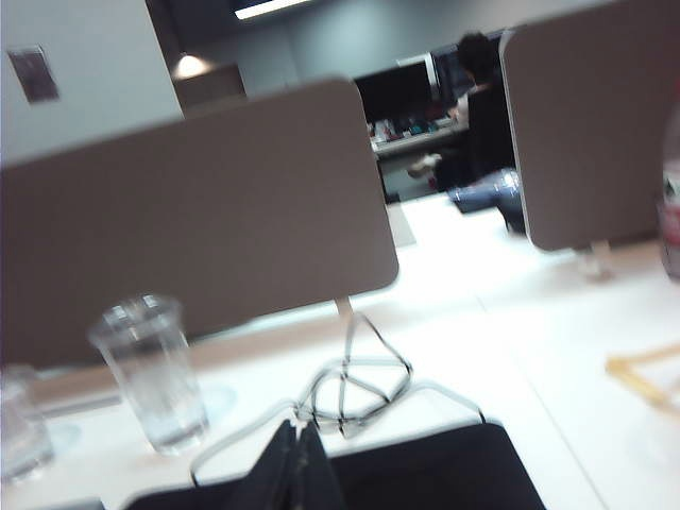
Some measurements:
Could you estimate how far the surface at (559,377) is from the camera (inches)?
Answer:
18.9 in.
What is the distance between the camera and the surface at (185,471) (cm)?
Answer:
49.1 cm.
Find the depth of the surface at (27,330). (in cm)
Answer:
78.3 cm.
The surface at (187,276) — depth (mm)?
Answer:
744 mm.
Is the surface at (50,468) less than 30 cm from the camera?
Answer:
No.
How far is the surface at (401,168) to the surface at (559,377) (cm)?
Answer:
342.5 cm.
